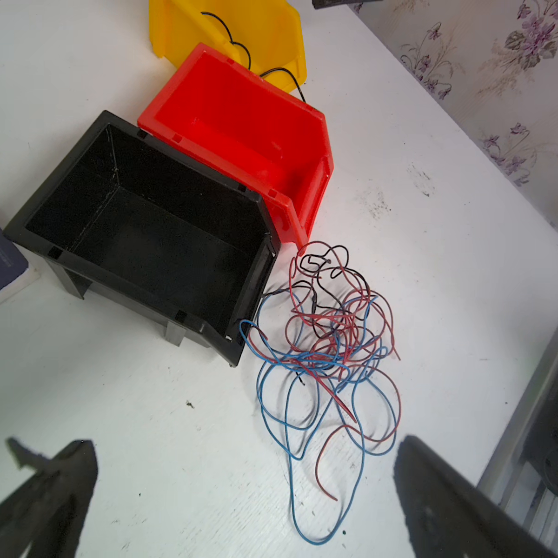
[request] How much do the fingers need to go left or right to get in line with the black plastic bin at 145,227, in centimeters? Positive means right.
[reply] -9.7
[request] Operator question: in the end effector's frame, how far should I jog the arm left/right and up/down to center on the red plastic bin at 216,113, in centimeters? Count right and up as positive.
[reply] -3.4, 8.1
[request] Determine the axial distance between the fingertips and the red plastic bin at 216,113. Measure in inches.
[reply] 13.1
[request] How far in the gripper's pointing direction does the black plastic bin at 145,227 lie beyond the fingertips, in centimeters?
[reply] 22.7
